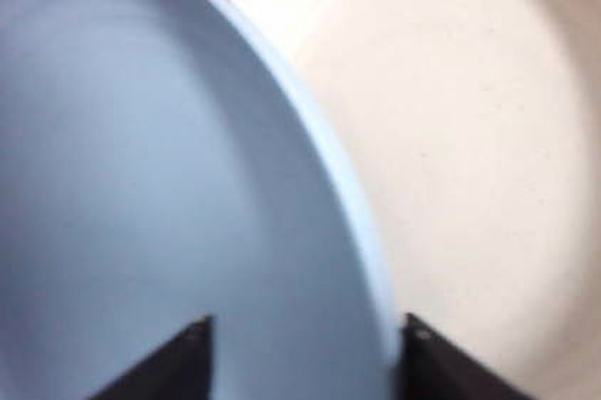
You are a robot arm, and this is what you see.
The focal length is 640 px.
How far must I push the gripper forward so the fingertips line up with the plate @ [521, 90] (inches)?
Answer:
4.2 in
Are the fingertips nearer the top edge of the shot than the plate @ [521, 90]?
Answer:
no
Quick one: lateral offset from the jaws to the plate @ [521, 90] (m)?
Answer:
right: 0.073 m
